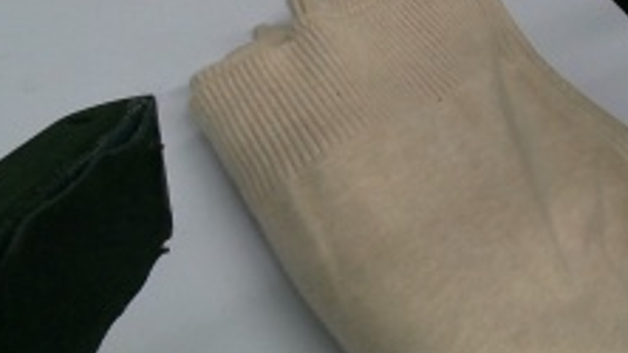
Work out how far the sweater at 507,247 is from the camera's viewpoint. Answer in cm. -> roughly 26.2 cm
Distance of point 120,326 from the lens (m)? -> roughly 0.256 m
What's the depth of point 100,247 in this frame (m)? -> roughly 0.080 m
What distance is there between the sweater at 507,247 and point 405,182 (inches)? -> roughly 2.2 in
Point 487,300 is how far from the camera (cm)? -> roughly 23.8 cm
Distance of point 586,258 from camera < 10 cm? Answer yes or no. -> no
